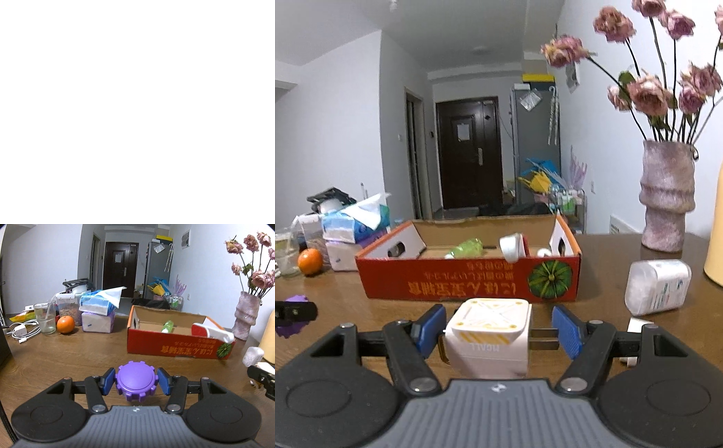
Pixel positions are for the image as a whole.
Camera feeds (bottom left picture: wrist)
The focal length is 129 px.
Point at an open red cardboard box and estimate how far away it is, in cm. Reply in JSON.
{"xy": [177, 347], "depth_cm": 32.0}
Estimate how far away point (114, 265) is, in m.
4.027
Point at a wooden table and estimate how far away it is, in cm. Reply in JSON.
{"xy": [69, 358], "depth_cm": 28.7}
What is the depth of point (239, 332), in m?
0.509
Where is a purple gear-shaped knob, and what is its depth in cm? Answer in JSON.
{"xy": [136, 383], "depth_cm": 12.8}
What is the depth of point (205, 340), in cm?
30.8
